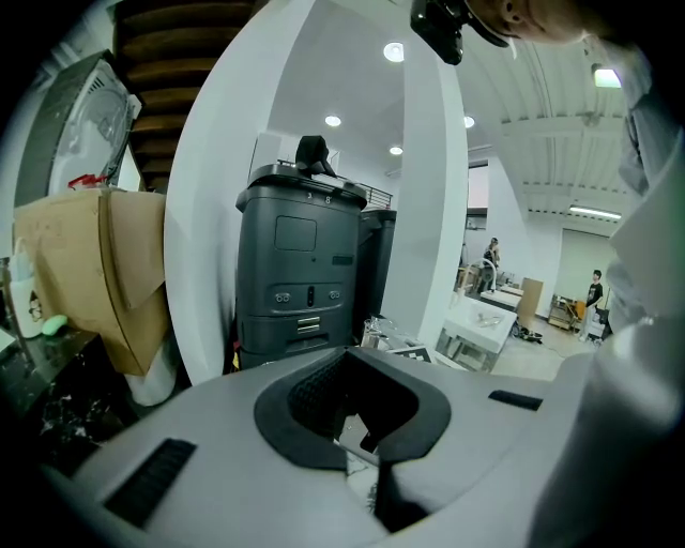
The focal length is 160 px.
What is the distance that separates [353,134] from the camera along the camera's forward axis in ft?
15.54

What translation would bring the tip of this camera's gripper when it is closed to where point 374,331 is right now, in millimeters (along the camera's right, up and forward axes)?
(59, -77, 229)

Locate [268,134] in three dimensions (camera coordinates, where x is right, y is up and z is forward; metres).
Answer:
(-0.828, 1.510, 1.354)

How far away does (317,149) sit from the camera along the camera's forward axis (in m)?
0.57

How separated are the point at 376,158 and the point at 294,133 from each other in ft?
11.16

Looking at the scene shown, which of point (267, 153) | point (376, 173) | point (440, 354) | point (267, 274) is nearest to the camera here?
point (440, 354)

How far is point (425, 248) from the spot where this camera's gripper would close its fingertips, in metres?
0.58

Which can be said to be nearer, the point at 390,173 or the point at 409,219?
the point at 409,219

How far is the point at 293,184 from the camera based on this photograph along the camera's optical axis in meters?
0.54

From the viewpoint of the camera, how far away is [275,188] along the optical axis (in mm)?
524

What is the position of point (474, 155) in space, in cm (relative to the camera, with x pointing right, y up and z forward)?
(452.9, 402.8, 393.4)

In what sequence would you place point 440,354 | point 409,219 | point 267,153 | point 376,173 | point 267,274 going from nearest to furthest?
point 440,354 < point 267,274 < point 409,219 < point 267,153 < point 376,173

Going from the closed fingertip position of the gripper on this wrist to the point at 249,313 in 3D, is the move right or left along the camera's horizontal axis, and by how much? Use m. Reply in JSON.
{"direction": "left", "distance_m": 0.382}

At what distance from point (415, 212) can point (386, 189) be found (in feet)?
24.28

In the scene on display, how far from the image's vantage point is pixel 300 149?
57.2 centimetres

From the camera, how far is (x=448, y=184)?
49.5cm

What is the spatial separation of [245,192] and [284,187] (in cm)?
16.9

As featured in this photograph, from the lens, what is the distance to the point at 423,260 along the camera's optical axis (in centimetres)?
58.6

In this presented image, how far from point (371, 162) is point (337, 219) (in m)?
7.32

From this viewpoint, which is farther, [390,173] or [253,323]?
[390,173]

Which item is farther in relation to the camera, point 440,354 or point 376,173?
point 376,173

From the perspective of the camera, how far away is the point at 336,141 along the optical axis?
511.7 cm

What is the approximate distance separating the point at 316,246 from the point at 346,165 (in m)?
6.72

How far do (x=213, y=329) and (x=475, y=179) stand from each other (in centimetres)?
736.2

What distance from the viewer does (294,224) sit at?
0.58m

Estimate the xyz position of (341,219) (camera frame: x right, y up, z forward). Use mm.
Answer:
(-8, 226, 683)

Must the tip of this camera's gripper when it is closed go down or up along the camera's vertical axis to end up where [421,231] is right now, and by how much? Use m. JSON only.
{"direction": "up", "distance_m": 0.212}
